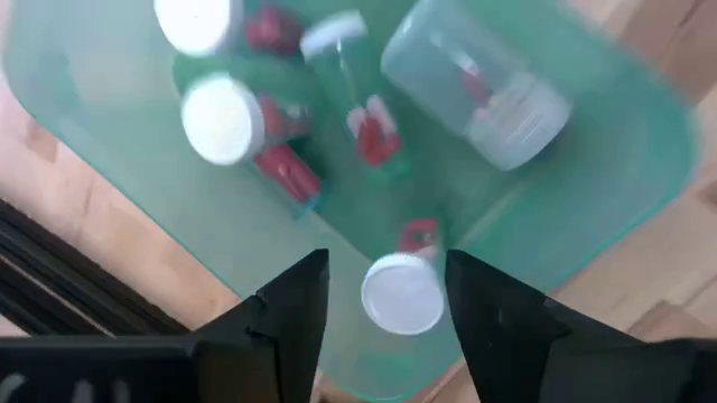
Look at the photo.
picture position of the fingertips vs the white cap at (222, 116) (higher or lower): Lower.
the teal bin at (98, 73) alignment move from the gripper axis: 16 centimetres to the left, 6 centimetres up.
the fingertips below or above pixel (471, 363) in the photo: Above.
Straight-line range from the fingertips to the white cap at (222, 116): 8 centimetres.
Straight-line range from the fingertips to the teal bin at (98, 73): 21 centimetres.
